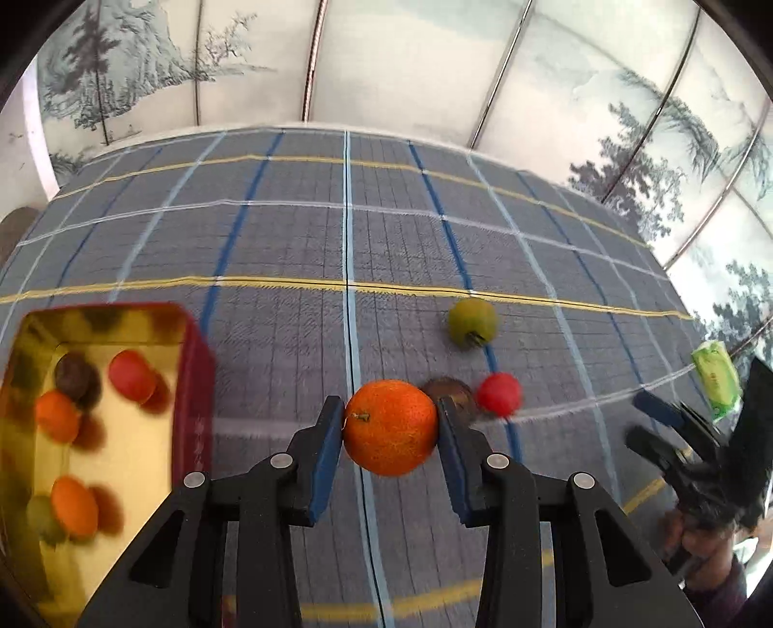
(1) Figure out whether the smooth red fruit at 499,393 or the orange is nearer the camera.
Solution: It looks like the orange is nearer.
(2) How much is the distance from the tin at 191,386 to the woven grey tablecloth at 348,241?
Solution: My estimate is 17.8cm.
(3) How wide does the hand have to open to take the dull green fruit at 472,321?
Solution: My estimate is 3.6cm.
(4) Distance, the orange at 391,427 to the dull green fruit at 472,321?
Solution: My estimate is 11.6cm.
